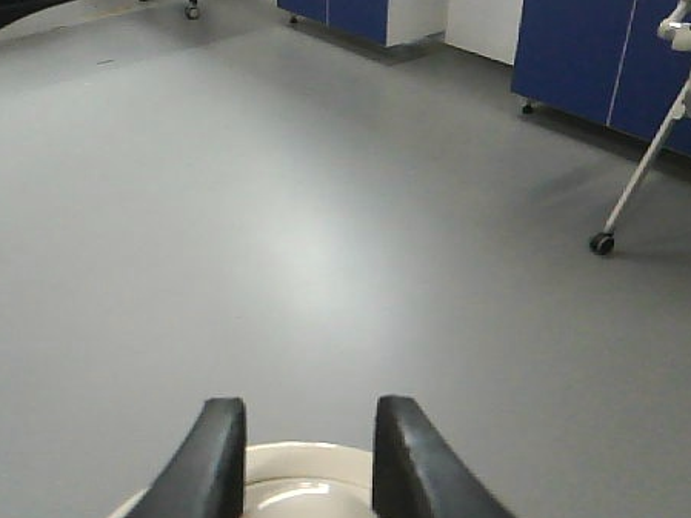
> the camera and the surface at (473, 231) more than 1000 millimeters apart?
Yes.
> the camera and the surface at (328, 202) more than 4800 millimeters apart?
No.
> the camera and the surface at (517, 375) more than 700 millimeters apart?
Yes.
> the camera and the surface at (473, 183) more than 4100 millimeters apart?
No.
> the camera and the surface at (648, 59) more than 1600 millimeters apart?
Yes.
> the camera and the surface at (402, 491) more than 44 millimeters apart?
Yes.
